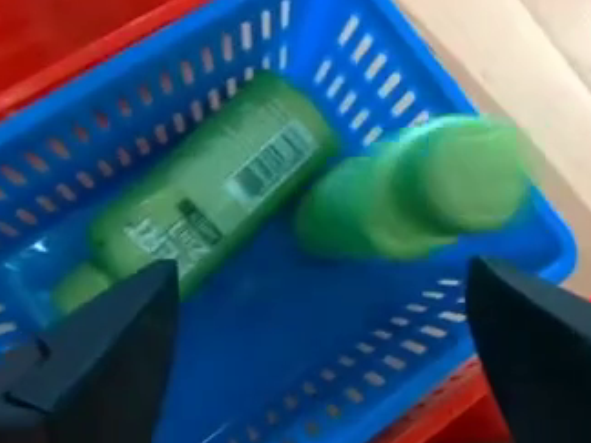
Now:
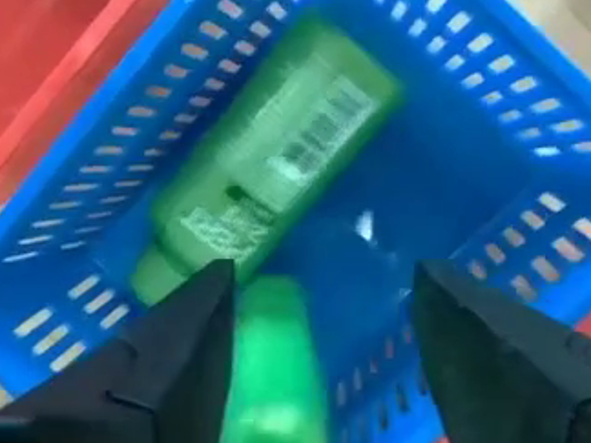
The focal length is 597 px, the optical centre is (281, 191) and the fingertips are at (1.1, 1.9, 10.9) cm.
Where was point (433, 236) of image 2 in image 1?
[339, 303]
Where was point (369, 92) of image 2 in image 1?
[315, 136]
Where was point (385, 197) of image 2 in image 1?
[302, 259]
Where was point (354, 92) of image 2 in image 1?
[304, 133]
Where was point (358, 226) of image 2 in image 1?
[272, 283]
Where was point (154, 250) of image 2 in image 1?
[82, 265]
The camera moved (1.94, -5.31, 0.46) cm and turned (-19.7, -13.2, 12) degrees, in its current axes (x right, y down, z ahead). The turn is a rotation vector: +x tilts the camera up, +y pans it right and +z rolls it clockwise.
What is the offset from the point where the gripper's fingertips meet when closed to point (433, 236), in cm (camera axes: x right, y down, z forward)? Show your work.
Match in image 1: (339, 303)
Lens distortion: small
Without the rotation = (339, 303) rotated by (19.7, 13.2, -12) degrees = (485, 66)
Shift in y = 66 - 236 = -170 px
Pixels from centre = 66 - 191 = -125 px
Depth = (focal length * move down - pixels from centre * move ahead) / shift = (597 * (-5.31) - (-125) * 0.46) / (-170) = (-3170.07 - (-57.5)) / (-170) = -3112.57 / (-170) = 18.3 cm
Right of the camera = (x - centre x) * depth / focal length = (433 - 281) * 18.3 / 597 = 4.7 cm
Down from the camera = (y - centre y) * depth / focal length = (236 - 191) * 18.3 / 597 = 1.4 cm
Offset = (right, down, depth) - fingertips = (4.7, 1.4, 18.3) - (1.1, 1.9, 10.9) = (3.6, -0.5, 7.4) cm
Between the fingers? no
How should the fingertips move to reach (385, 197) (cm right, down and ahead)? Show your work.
Match in image 1: (302, 259)
Lens distortion: small
Without the rotation = (302, 259) rotated by (19.7, 13.2, -12) degrees = (438, 29)
Shift in y = 29 - 197 = -168 px
Pixels from centre = 29 - 191 = -162 px
Depth = (focal length * move down - pixels from centre * move ahead) / shift = (597 * (-5.31) - (-162) * 0.46) / (-168) = (-3170.07 - (-74.52)) / (-168) = -3095.55 / (-168) = 18.4 cm
Right of the camera = (x - centre x) * depth / focal length = (385 - 281) * 18.4 / 597 = 3.2 cm
Down from the camera = (y - centre y) * depth / focal length = (197 - 191) * 18.4 / 597 = 0.2 cm
Offset = (right, down, depth) - fingertips = (3.2, 0.2, 18.4) - (1.1, 1.9, 10.9) = (2.1, -1.7, 7.5) cm
Between the fingers? no
